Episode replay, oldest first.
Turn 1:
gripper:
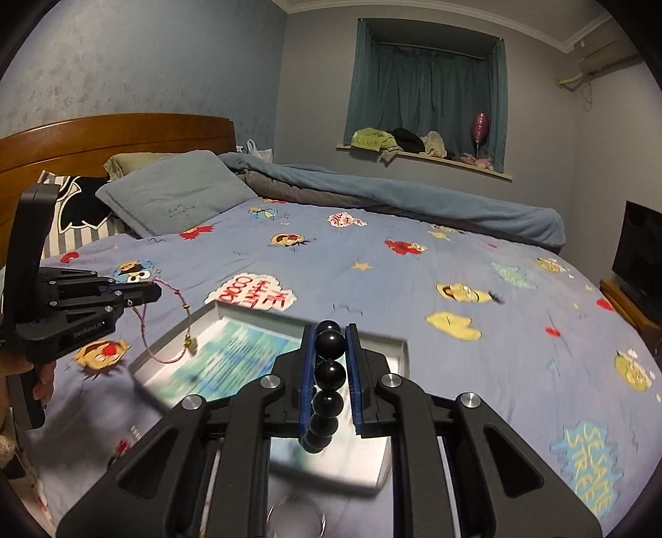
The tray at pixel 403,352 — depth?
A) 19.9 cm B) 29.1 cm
B) 29.1 cm
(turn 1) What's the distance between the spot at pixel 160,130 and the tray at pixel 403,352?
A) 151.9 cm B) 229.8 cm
A) 151.9 cm
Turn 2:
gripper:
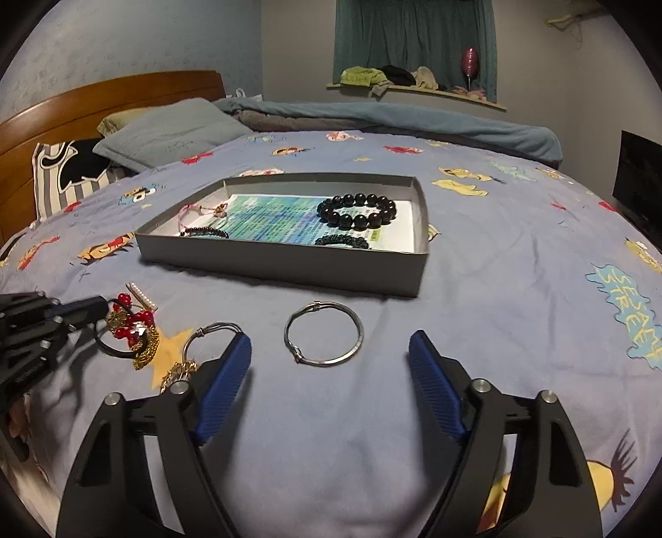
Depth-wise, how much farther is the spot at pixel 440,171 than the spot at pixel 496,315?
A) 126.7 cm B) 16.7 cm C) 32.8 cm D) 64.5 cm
C) 32.8 cm
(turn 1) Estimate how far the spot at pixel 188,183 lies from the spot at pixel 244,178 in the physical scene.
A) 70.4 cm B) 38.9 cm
B) 38.9 cm
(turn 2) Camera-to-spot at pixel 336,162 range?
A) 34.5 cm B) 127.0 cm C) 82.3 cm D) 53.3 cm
D) 53.3 cm
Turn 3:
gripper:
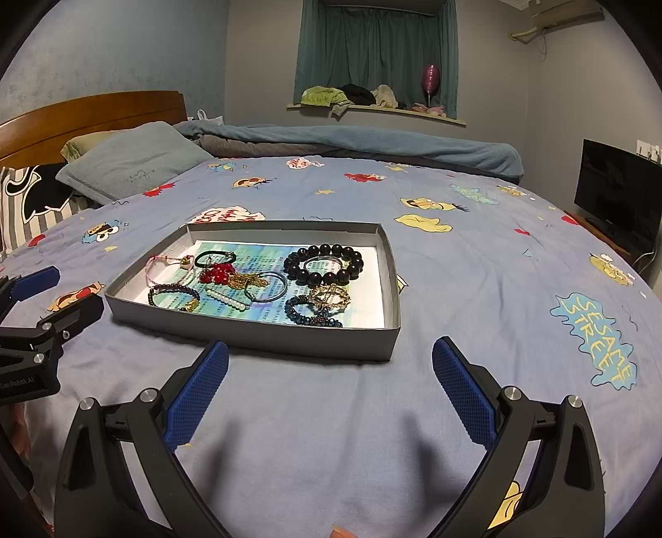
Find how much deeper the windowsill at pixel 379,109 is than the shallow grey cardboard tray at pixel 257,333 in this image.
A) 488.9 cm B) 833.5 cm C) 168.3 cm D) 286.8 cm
C) 168.3 cm
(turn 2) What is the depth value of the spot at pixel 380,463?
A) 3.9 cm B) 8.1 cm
B) 8.1 cm
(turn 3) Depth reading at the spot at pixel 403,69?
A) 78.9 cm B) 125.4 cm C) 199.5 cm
C) 199.5 cm
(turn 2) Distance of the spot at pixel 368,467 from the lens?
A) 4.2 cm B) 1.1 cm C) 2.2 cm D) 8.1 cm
D) 8.1 cm
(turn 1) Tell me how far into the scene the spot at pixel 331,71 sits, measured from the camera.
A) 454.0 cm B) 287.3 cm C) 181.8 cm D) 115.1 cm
C) 181.8 cm
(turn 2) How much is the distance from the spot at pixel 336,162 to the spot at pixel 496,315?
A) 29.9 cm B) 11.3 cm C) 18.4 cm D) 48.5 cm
D) 48.5 cm
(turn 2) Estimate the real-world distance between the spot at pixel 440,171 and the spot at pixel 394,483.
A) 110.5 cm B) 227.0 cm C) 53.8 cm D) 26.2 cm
C) 53.8 cm
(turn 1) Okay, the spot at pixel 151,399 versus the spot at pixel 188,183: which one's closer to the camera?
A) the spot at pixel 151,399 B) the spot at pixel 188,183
A) the spot at pixel 151,399
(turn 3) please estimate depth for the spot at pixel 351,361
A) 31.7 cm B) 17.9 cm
B) 17.9 cm
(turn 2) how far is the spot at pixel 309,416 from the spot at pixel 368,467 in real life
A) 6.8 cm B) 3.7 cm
B) 3.7 cm
